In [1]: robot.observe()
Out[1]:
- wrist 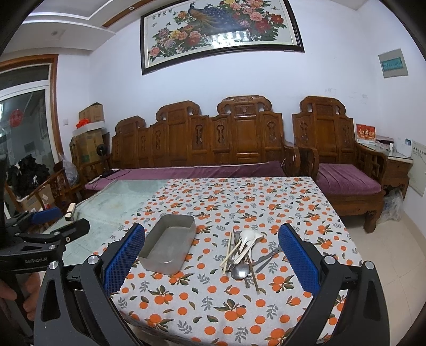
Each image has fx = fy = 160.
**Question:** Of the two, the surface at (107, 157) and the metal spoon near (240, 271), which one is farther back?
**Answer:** The surface at (107, 157)

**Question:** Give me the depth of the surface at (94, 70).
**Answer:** 1.66 m

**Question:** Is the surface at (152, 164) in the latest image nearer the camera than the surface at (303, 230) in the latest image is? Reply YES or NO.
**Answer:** NO

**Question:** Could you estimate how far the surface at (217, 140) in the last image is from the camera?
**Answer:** 1.56 m

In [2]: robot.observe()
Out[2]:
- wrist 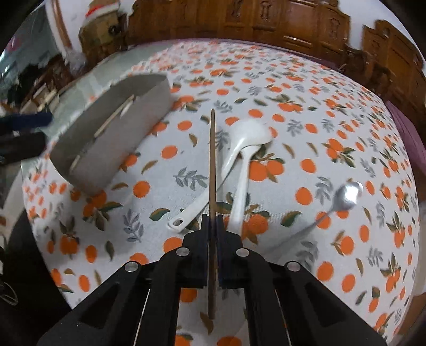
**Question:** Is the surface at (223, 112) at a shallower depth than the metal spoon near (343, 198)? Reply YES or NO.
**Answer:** NO

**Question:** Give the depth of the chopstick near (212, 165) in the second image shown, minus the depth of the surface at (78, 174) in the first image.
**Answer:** -1.41 m

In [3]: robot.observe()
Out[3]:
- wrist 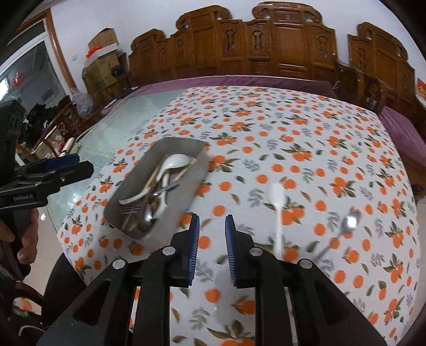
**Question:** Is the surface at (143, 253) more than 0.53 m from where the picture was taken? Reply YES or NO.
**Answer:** NO

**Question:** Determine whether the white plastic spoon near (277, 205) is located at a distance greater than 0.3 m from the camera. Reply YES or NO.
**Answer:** NO

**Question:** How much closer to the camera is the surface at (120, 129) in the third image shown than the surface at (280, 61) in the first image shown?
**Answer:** 0.60 m

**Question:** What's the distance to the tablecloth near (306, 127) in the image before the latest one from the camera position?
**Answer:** 0.20 m

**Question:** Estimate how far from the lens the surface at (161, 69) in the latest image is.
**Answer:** 1.35 m

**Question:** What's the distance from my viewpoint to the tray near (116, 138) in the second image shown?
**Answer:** 0.17 m

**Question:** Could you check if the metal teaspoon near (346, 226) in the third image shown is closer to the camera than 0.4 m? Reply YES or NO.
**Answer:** YES

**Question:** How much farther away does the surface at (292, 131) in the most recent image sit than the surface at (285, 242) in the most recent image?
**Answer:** 0.15 m

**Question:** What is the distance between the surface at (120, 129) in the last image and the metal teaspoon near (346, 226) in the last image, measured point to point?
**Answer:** 0.77 m

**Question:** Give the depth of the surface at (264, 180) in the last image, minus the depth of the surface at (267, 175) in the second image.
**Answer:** 0.11 m

